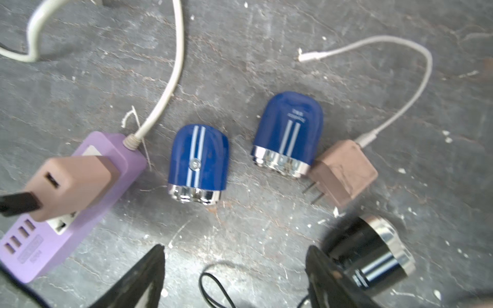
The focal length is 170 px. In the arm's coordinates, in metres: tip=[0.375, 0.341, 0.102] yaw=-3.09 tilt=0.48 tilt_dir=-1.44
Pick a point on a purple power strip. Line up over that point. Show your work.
Purple power strip: at (35, 249)
Going straight down, the gripper lands at: (242, 206)
Gap right in the picture ≈ -0.198 m
Gap up in the picture ≈ -0.034 m
Picture right, in the arm's axes = (cos(yaw), sin(yaw)) = (cos(-3.09), sin(-3.09)) = (-0.999, -0.052)
Picture up, in the arm's axes = (-sin(yaw), cos(yaw)) = (0.052, -0.999)
Move = gap right · picture right + gap up · picture up = -0.198 · (-0.999, -0.052) + (-0.034) · (0.052, -0.999) = (0.196, 0.044) m
New position = tip + move = (0.375, 0.341) + (0.196, 0.044) = (0.571, 0.385) m
Distance to move = √(0.196² + 0.044²) = 0.201 m
Already lined up (within 0.02 m)? 0.201 ≥ 0.02, so no
